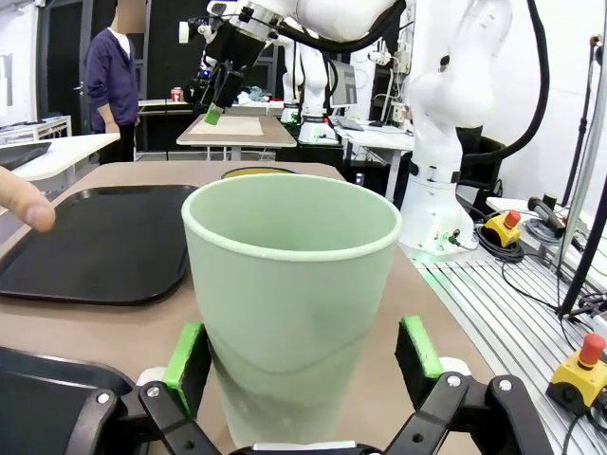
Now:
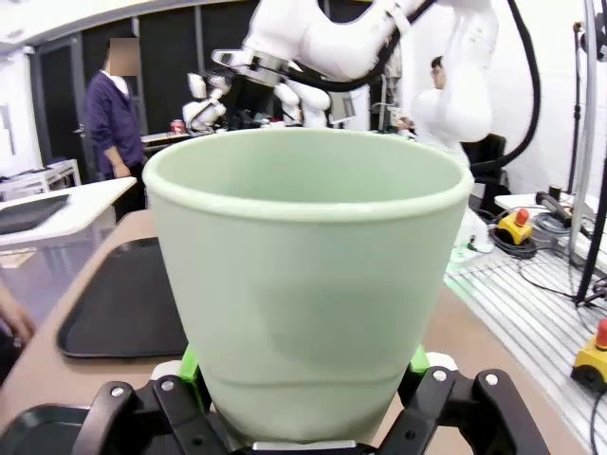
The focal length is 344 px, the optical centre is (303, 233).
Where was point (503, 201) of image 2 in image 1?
[494, 202]
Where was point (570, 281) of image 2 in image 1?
[556, 292]
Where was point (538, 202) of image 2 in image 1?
[530, 208]
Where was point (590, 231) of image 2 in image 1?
[582, 245]
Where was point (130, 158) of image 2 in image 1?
[123, 117]
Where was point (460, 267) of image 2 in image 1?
[439, 261]
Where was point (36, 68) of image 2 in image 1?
[45, 21]
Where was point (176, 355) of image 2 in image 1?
[103, 305]
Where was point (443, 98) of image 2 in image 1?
[445, 78]
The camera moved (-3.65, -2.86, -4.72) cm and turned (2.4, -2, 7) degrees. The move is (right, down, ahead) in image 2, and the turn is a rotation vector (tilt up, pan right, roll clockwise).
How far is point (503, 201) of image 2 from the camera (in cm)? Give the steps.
Match in image 1: (494, 202)
Lens distortion: too large to triangulate
Depth ≈ 105.3 cm
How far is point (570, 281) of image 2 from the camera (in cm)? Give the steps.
Match in image 1: (556, 292)
Lens distortion: too large to triangulate
Depth ≈ 64.7 cm
